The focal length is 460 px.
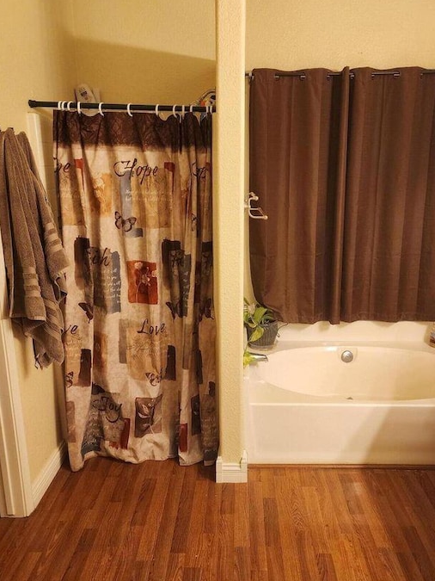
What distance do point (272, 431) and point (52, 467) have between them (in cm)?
114

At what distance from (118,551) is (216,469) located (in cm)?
61

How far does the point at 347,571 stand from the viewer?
1.76 m

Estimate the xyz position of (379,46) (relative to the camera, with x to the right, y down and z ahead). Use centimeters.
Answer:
(95, -142, 270)

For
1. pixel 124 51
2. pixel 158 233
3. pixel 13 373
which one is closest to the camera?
pixel 13 373

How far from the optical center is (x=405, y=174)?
270cm

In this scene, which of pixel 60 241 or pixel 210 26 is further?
pixel 210 26

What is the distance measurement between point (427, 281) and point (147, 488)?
2.05 m

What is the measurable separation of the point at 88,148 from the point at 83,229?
1.25 ft

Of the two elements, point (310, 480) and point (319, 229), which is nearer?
point (310, 480)

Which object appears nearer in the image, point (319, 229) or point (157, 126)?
point (157, 126)

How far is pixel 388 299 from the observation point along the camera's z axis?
2.88 metres

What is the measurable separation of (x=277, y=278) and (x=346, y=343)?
0.67 meters

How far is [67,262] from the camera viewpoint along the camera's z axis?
6.71 feet

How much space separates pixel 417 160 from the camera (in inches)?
107

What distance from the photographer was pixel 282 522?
2.02m

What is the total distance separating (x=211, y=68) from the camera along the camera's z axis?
2.74m

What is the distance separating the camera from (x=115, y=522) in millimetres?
2041

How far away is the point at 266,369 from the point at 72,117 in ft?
5.59

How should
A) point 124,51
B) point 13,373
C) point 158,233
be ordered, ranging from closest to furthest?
point 13,373 < point 158,233 < point 124,51

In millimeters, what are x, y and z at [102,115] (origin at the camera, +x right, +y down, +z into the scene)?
(-534, -812, 2175)

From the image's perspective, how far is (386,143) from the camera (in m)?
2.70

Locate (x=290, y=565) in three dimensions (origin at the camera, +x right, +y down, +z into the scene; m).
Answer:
(0.29, 1.09, 1.79)
